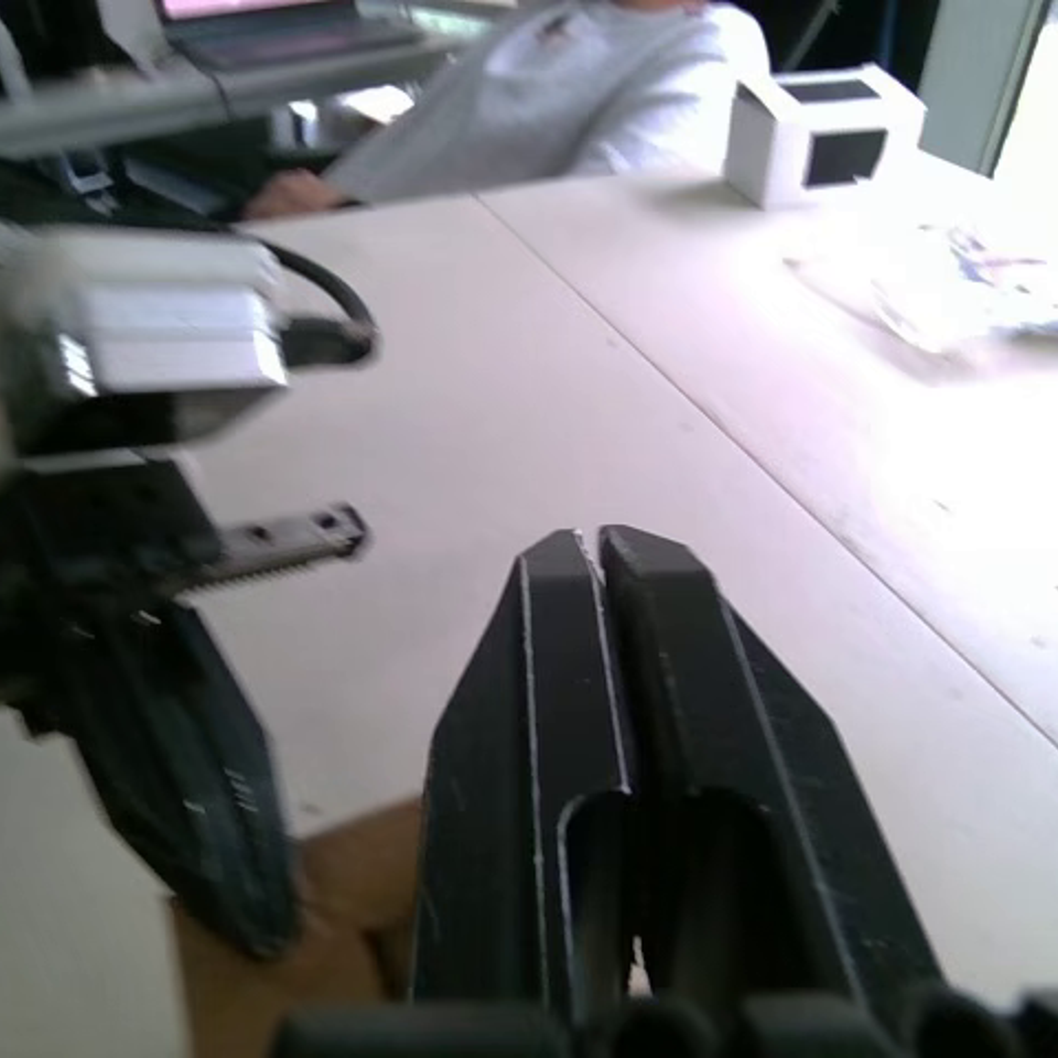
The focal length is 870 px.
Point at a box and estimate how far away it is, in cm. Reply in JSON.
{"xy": [823, 133], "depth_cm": 61.2}
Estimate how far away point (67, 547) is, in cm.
16.2
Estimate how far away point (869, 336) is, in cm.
47.9
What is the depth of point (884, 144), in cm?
63.8
